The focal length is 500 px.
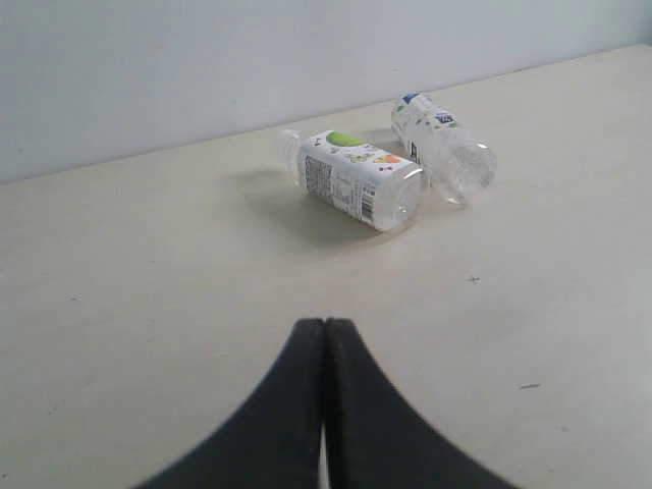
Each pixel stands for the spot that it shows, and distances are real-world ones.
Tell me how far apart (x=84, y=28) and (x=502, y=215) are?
1.564 feet

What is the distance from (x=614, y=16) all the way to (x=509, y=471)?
87.7 cm

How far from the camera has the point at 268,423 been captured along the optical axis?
7.3 centimetres

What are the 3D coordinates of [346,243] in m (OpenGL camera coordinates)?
(0.021, -0.020, -0.464)

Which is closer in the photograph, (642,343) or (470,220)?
(642,343)

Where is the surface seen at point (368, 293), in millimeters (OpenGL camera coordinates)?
(36, -58, -407)

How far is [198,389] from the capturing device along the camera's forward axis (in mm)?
337

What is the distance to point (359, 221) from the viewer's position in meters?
0.495

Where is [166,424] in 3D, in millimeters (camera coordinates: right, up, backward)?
(-99, -127, -316)

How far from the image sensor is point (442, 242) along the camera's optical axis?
0.459m

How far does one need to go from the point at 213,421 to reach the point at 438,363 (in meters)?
0.154

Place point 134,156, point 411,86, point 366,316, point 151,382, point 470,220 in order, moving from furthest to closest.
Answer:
point 411,86
point 134,156
point 470,220
point 366,316
point 151,382

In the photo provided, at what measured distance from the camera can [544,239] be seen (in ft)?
1.502

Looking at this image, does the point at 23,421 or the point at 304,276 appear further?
the point at 304,276

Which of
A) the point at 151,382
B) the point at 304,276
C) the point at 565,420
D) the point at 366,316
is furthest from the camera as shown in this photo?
the point at 304,276

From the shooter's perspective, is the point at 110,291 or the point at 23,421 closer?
the point at 23,421

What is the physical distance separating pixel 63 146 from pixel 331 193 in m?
0.338

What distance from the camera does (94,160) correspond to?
24.48 inches

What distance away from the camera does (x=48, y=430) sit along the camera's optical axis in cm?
31.7

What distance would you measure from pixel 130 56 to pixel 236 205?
21.8 cm

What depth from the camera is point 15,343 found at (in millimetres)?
379

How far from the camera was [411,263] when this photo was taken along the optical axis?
438 mm

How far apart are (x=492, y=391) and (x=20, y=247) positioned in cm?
43.6
